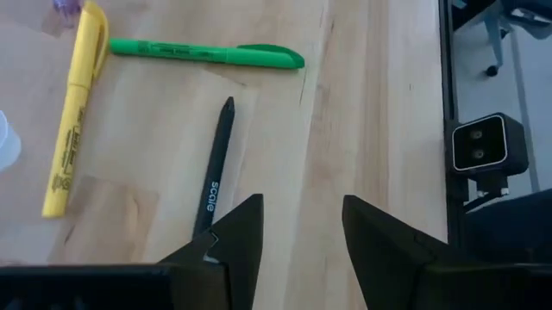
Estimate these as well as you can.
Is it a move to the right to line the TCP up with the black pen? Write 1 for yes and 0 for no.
0
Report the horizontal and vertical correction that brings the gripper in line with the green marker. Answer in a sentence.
Before approaching the green marker, the arm must first move 61 mm to the left and 57 mm up.
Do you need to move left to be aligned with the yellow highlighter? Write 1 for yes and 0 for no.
1
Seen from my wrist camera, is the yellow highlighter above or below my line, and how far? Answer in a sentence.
In tool coordinates, the vertical delta from the gripper's pointing axis to the yellow highlighter is 26 mm up.
